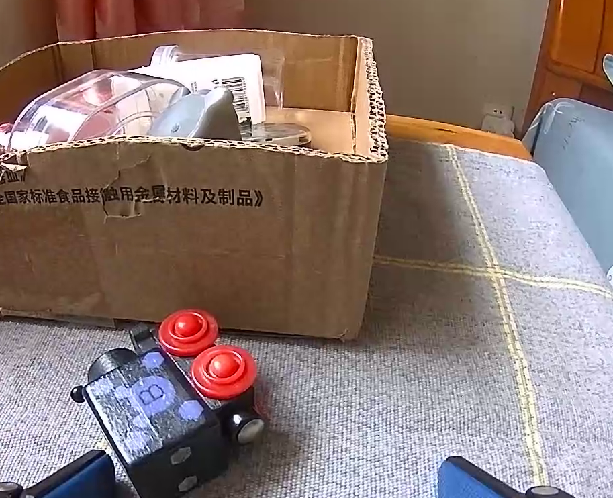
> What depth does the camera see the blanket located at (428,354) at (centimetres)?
19.0 centimetres.
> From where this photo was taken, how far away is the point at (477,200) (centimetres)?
30.5 centimetres.
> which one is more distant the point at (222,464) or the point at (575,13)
The point at (575,13).
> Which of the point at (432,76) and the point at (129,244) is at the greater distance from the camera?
The point at (432,76).
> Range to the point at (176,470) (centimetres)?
12.4 centimetres.
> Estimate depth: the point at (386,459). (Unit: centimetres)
15.0 centimetres.
